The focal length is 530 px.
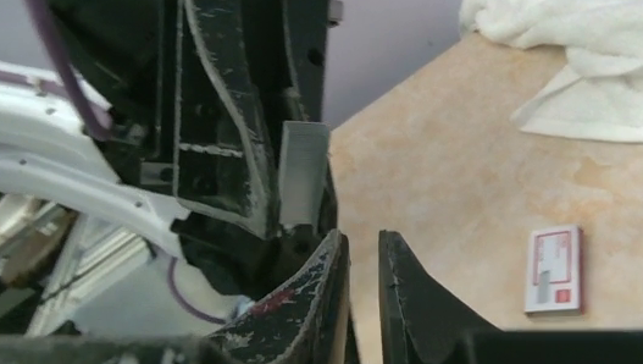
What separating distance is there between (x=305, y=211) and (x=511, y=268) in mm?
289

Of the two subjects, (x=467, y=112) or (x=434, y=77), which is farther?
(x=434, y=77)

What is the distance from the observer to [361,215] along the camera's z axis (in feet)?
1.868

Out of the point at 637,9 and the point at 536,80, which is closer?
the point at 637,9

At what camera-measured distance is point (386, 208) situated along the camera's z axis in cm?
55.0

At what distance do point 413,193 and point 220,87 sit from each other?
1.235ft

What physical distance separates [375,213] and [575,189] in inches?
8.35

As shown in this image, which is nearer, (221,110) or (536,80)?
(221,110)

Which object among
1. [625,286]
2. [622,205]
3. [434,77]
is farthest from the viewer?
[434,77]

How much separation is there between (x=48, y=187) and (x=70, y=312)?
487 millimetres

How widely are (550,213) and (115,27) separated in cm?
33.6

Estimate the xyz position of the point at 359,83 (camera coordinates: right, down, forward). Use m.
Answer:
(0.056, -0.141, 0.754)

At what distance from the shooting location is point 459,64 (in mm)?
640

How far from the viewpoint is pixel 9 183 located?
484 millimetres

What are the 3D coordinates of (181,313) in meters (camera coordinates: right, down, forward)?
(-0.169, 0.160, 0.670)

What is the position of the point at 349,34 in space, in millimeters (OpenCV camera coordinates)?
(39, -200, 714)

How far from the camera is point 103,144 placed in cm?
37.0

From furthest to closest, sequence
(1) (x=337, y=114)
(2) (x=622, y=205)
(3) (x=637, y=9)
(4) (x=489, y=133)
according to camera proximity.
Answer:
(1) (x=337, y=114) > (4) (x=489, y=133) > (3) (x=637, y=9) > (2) (x=622, y=205)

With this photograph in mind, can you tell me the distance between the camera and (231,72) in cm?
19.2

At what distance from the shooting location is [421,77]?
2.220 ft

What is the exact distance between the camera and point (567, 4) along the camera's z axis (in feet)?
1.596

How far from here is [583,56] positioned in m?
0.459

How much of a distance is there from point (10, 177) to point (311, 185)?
402mm
